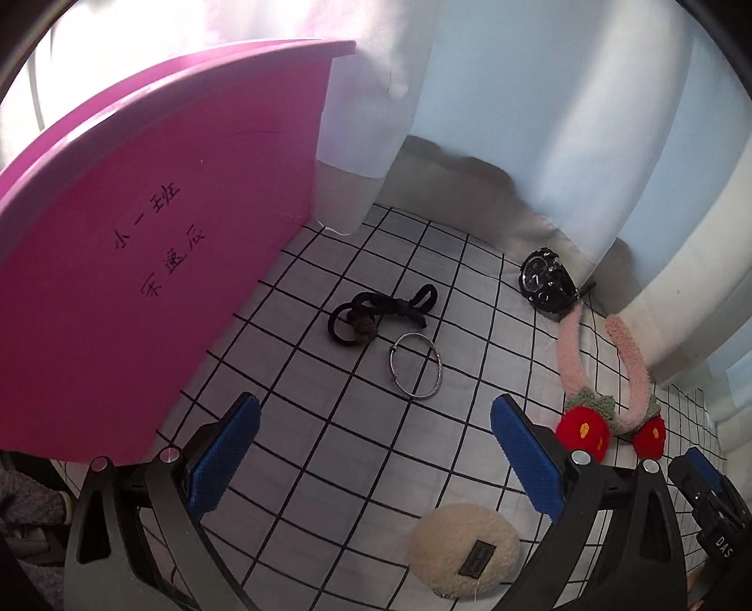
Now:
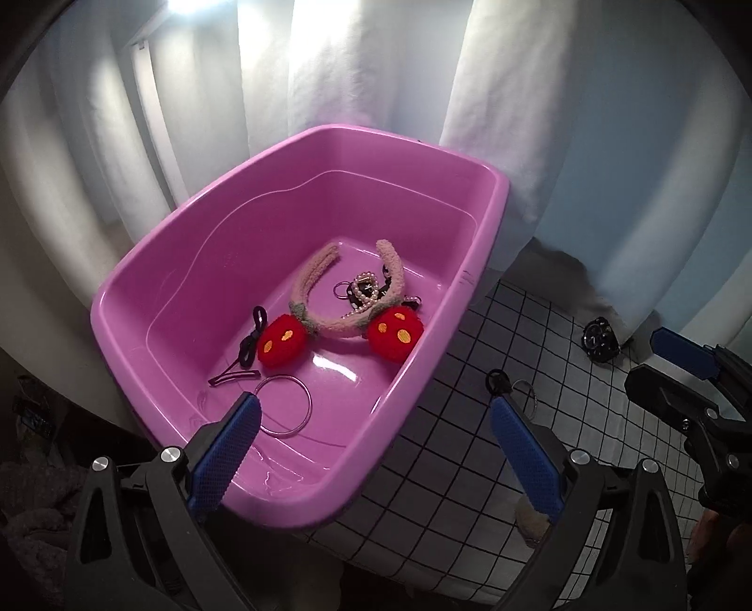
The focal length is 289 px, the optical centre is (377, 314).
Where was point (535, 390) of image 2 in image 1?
[439, 349]
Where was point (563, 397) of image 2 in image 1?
[490, 361]
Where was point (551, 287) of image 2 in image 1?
[465, 211]
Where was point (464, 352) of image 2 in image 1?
[319, 294]
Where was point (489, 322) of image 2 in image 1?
[366, 254]
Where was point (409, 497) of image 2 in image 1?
[226, 511]
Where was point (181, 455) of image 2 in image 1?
on the gripper
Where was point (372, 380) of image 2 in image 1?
hidden
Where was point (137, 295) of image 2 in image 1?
out of view
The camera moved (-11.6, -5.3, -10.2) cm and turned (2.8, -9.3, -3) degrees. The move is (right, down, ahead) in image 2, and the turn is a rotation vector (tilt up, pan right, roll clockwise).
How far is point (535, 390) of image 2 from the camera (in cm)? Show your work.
Same point in image 1: (439, 349)
Lens distortion: too large to triangulate
Depth: about 31.8 cm
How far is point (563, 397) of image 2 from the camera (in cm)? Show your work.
Same point in image 1: (490, 361)
Lens distortion: too large to triangulate
Depth: about 31.1 cm
